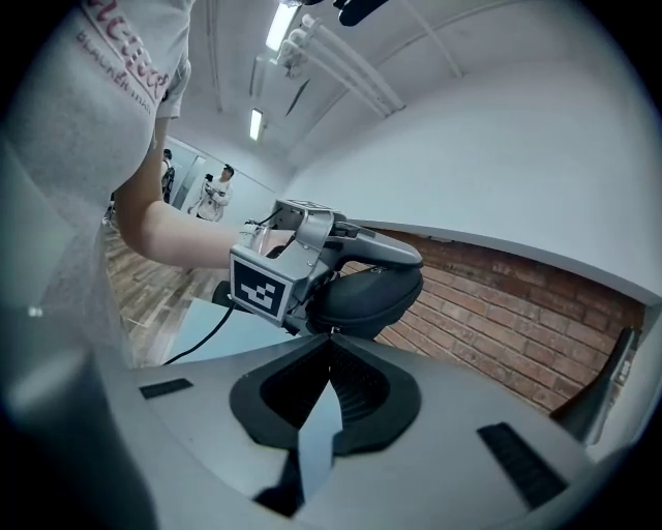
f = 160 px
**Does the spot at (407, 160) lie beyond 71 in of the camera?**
no

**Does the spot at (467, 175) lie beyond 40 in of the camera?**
no

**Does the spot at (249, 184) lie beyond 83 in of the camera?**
yes

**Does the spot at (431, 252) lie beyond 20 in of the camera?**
yes

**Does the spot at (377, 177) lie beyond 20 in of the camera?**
yes

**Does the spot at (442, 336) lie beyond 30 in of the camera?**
no

